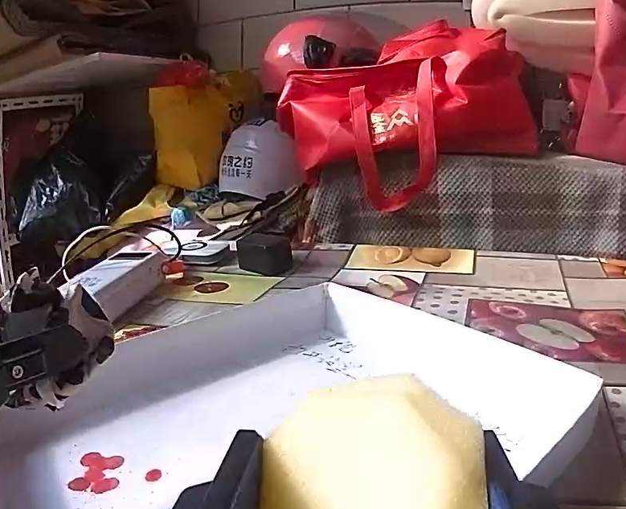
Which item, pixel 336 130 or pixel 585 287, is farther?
pixel 336 130

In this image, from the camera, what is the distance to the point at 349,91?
0.749 m

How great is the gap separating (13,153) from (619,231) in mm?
1224

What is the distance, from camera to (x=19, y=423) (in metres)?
0.269

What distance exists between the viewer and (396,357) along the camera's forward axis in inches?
13.98

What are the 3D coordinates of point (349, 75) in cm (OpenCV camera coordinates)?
(5.3, -28.7, 75.6)

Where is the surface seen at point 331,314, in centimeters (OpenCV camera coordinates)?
(1.5, 5.0, 41.3)

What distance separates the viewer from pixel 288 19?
3.549 feet

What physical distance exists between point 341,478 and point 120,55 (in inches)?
37.19

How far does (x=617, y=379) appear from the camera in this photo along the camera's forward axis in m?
0.297

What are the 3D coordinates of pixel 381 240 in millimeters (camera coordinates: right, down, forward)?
(107, -22, 781)

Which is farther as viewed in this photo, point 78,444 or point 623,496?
point 78,444

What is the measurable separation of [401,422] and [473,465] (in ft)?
0.059

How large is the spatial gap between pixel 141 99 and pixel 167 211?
16.94 inches

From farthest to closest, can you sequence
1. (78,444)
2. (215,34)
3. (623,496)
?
(215,34) > (78,444) > (623,496)

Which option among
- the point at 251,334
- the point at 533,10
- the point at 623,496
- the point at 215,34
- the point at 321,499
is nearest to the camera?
the point at 321,499

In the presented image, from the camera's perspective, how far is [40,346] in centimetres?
17.2

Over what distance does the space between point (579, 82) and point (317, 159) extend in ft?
1.523

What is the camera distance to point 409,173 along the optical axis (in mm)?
722

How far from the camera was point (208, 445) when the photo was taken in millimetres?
264

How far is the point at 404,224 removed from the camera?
75.7 centimetres

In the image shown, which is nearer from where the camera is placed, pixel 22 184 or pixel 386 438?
pixel 386 438

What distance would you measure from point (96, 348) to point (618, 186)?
2.196 ft
